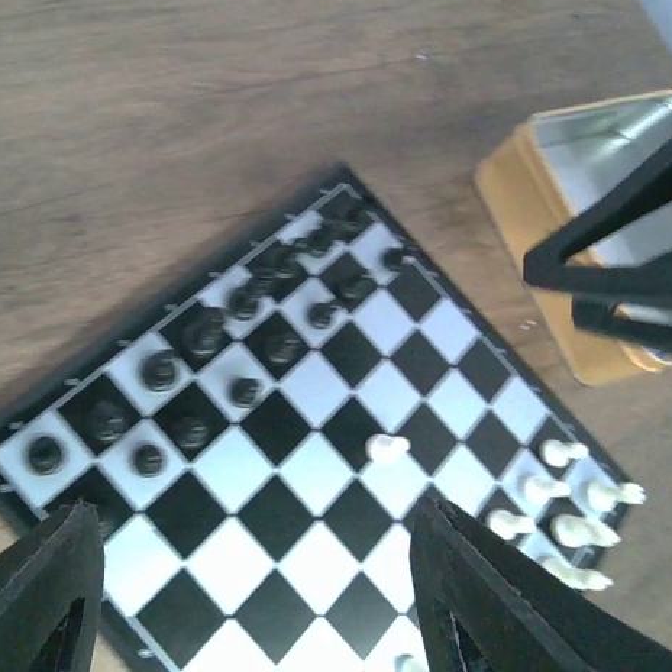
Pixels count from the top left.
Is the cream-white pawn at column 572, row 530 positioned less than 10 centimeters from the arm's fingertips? No
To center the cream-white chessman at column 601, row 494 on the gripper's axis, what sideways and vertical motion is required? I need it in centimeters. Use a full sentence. The sideways and vertical offset from the gripper's axis to the cream-white chessman at column 601, row 494 is 20.8 centimeters right and 16.0 centimeters down.
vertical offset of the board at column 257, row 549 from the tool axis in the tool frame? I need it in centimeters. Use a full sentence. Aligning the fingers with the board, as seen in the wrist camera, takes a vertical move of 14.1 centimeters down.
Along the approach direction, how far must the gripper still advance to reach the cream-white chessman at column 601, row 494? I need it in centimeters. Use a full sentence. Projected onto the approach axis, the distance from the fingertips to the cream-white chessman at column 601, row 494 comes to 19.3 centimeters.
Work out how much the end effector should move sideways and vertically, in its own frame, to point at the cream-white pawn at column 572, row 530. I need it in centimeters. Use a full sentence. The in-plane displacement from the gripper axis to the cream-white pawn at column 572, row 530 amounts to 18.0 centimeters right and 16.7 centimeters down.
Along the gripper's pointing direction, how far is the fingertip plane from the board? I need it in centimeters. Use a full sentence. Along the gripper's pointing direction, the board lies ahead of the fingertips by 13.3 centimeters.
